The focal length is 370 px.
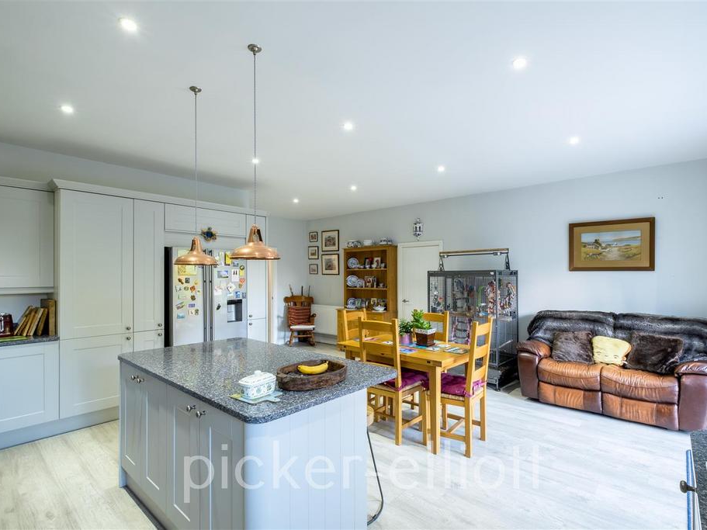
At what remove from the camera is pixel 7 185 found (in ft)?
11.0

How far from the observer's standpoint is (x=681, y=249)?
156 inches

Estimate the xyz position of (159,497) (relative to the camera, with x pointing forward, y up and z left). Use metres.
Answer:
(2.17, -1.34, 1.12)

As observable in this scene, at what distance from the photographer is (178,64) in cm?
216

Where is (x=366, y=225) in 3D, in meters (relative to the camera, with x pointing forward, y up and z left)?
(7.04, 0.75, -0.26)

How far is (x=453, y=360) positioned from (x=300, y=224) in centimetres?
575

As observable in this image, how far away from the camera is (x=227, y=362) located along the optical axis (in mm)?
2418

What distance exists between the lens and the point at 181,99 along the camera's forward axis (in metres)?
2.59

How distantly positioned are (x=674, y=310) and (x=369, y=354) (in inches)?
135

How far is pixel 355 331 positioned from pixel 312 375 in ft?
7.08

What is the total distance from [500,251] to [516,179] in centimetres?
98

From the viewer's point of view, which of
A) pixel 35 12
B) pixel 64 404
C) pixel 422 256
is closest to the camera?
pixel 35 12

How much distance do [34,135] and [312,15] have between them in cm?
295

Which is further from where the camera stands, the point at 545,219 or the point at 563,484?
the point at 545,219

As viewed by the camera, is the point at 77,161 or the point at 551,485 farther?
the point at 77,161

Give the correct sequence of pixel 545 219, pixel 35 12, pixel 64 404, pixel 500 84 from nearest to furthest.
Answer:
pixel 35 12 → pixel 500 84 → pixel 64 404 → pixel 545 219

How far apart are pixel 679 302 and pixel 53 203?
21.3ft

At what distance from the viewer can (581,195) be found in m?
4.60

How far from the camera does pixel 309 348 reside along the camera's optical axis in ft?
23.6

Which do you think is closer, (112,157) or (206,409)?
(206,409)

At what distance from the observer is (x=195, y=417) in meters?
1.86

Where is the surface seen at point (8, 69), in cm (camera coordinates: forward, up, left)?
(222, 114, 200)

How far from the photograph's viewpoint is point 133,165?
4092 millimetres
